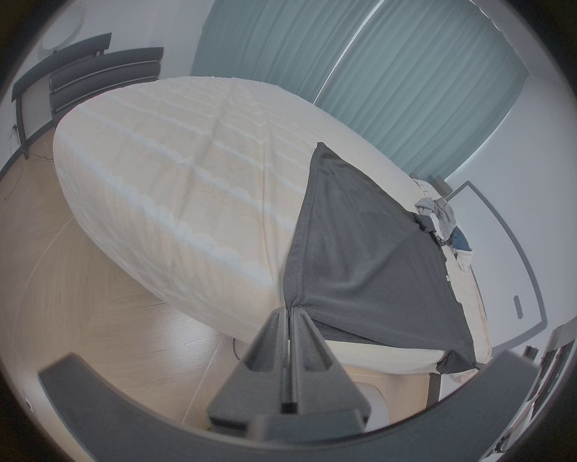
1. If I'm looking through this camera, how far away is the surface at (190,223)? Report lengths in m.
Approx. 0.139 m
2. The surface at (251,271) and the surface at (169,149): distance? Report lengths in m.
Approx. 0.199 m
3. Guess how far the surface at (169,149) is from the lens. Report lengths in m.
Approx. 0.168 m
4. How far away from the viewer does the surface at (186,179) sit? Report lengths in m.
Approx. 0.158 m
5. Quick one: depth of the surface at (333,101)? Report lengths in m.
Approx. 1.213 m
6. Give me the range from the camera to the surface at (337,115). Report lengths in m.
Approx. 1.300 m
